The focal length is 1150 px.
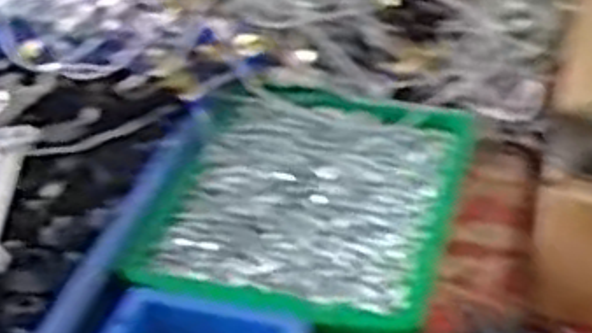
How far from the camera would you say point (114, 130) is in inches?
31.06

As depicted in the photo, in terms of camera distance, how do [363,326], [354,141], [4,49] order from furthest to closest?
[4,49] → [354,141] → [363,326]

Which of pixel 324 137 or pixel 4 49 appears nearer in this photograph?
pixel 324 137

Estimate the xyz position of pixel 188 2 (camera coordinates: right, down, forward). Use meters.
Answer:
(-0.076, -0.116, 0.807)

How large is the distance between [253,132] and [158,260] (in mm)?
143

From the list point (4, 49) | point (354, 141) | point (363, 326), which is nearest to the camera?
point (363, 326)

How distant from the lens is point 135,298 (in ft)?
2.109

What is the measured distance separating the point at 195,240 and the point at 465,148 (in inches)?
8.06

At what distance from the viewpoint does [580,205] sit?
0.693m

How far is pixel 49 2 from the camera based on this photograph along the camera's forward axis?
0.958 metres

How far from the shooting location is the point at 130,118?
31.41 inches

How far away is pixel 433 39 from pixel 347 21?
0.066 m

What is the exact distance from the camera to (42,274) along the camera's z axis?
65.5 centimetres

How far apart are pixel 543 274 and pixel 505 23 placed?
0.241 metres

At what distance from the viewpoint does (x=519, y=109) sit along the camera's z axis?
768 millimetres

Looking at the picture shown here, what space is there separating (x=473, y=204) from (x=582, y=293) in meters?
0.149

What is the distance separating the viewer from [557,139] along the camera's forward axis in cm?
72.9

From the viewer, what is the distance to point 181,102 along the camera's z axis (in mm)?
798

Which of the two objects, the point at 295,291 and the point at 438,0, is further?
the point at 438,0

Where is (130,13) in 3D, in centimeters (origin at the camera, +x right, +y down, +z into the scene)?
(-12.4, -11.5, 85.2)

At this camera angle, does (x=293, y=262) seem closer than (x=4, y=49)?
Yes

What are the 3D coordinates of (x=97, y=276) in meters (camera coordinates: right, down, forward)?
(-0.116, 0.064, 0.668)

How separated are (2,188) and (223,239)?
0.486ft
